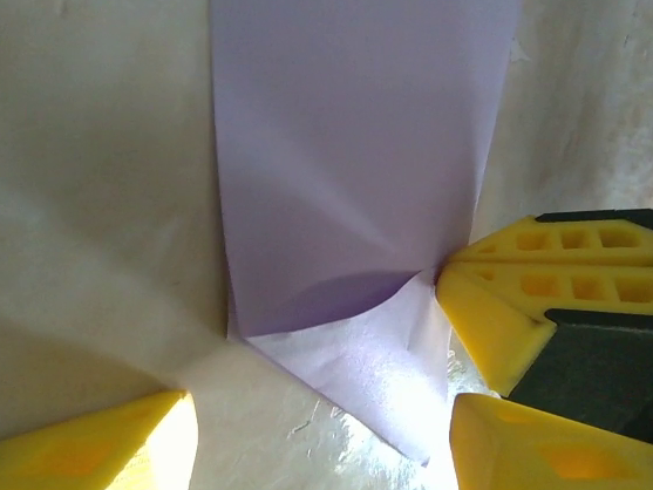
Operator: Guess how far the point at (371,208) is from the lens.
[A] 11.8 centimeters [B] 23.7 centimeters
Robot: [A]
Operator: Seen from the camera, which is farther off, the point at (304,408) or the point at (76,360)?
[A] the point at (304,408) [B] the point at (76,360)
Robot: [A]
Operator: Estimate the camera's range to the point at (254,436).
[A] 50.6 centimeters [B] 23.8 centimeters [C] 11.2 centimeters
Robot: [C]
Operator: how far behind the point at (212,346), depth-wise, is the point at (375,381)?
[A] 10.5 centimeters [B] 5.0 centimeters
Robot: [B]
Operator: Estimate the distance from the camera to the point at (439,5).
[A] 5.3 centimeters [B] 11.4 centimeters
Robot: [B]
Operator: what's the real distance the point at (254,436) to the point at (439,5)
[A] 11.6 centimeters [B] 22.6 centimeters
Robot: [A]
